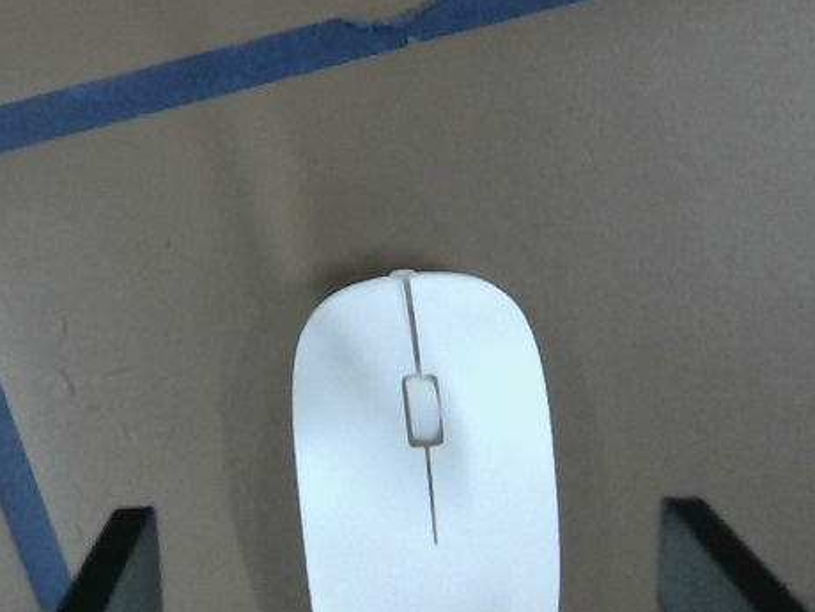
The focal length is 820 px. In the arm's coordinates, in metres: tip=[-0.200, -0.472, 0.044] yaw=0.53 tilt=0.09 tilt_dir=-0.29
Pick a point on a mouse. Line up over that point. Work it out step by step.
Mouse: pixel (422, 488)
Spot straight below the gripper: (389, 465)
Error right in the image ≈ 0.007 m
Error up in the image ≈ -0.006 m
Image right, in the arm's axes = (cos(yaw), sin(yaw)) = (cos(0.53), sin(0.53)) = (0.863, 0.506)
Image up, in the arm's axes = (-sin(yaw), cos(yaw)) = (-0.506, 0.863)
Move = error right × image right + error up × image up = 0.007 × (0.863, 0.506) + (-0.006) × (-0.506, 0.863) = (0.009, -0.002) m
Target = tip + move = (-0.200, -0.472) + (0.009, -0.002) = (-0.191, -0.474) m
Distance to move = √(0.009² + (-0.002)²) = 0.009 m
Lined up before moving (within 0.02 m)? 0.009 < 0.02, so yes
